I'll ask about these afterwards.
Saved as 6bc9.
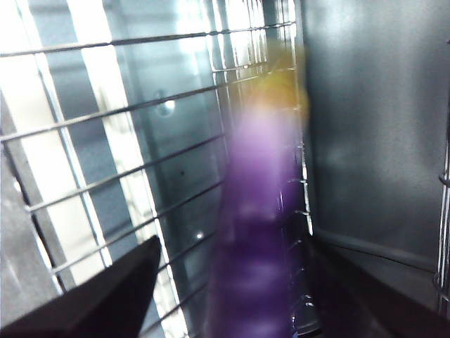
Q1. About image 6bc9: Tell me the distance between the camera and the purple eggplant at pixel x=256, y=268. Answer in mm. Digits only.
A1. 151

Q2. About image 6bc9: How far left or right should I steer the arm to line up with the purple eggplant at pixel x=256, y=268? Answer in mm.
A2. right: 12

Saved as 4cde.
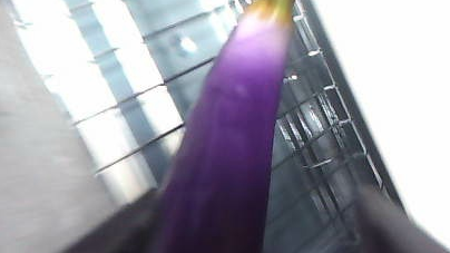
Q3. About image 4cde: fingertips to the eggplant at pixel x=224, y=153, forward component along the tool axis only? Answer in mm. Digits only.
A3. 9

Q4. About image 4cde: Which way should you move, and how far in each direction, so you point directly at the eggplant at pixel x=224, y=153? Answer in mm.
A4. left: 9, then up: 9

